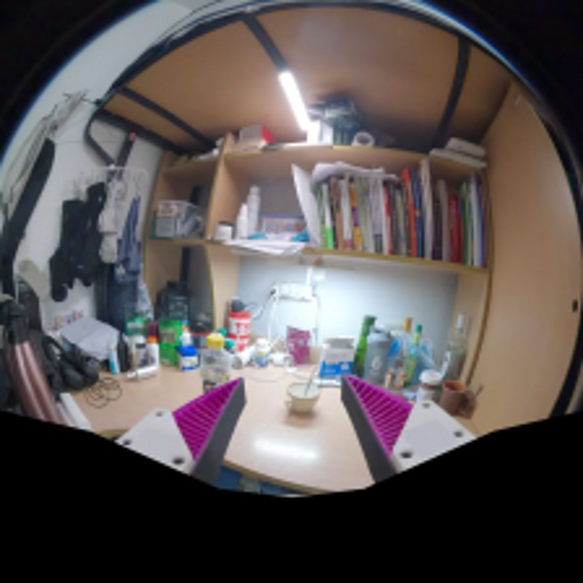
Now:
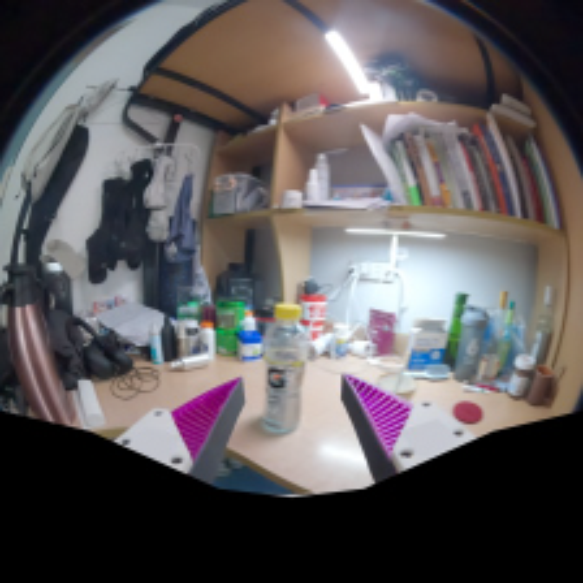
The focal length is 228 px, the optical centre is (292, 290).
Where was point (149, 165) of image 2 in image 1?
[103, 189]
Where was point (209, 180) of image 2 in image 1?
[153, 201]
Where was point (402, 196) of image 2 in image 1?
[318, 236]
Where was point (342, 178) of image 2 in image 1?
[271, 207]
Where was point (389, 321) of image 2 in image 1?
[303, 337]
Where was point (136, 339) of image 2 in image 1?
[97, 354]
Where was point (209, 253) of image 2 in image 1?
[150, 271]
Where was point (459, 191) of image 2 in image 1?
[372, 234]
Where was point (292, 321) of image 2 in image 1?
[218, 349]
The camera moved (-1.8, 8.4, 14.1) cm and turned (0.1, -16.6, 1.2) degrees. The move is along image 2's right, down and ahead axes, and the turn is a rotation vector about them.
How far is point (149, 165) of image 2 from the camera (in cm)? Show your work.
In image 1: (103, 189)
Lens distortion: too large to triangulate
Depth: about 60.5 cm
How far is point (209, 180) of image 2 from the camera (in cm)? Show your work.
In image 1: (153, 201)
Lens distortion: too large to triangulate
Depth: about 89.7 cm
